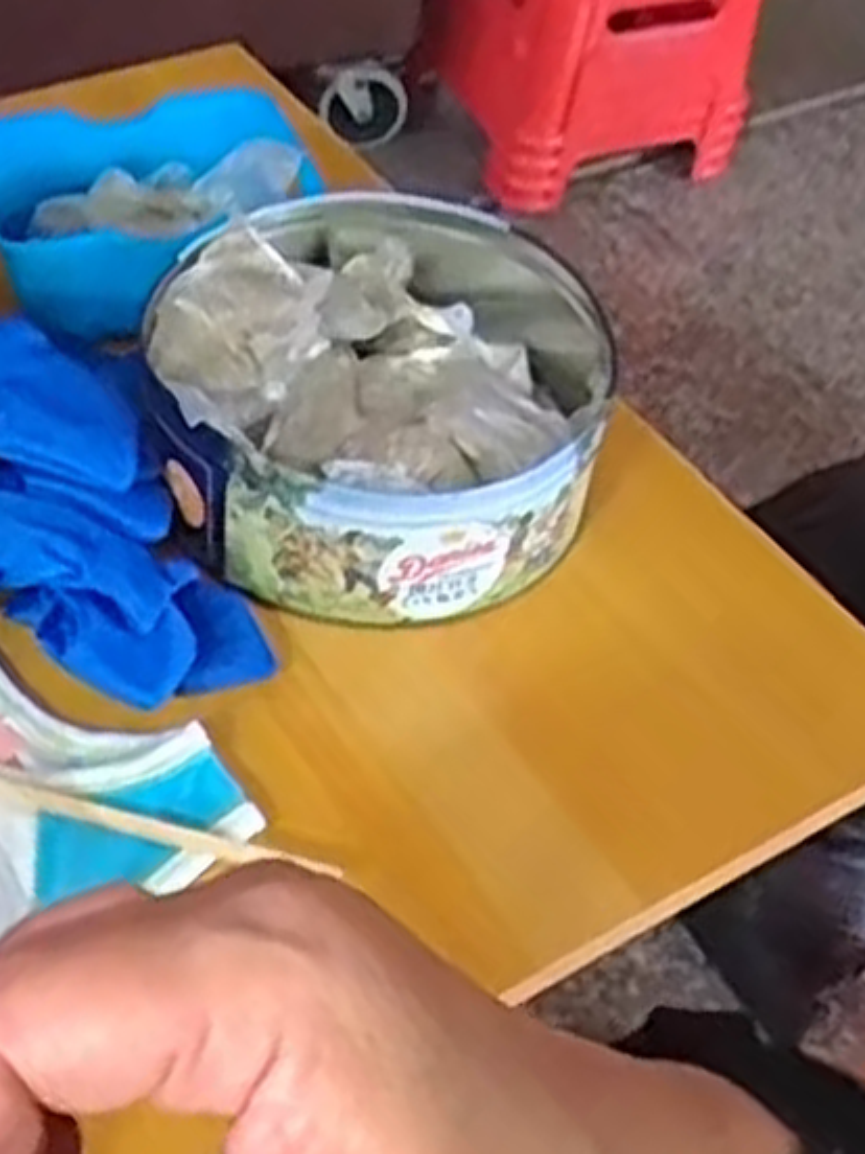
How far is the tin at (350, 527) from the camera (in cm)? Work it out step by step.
Endpoints: (149, 399), (613, 396)
True size ≈ 19.8 cm
Size in the image = √((613 − 149)² + (399 − 396)²) = 464 px
Focal length ≈ 1470 px
Distance from the camera = focal length × true size / size in the image = 1470 × 19.8 / 464 = 62.7 cm
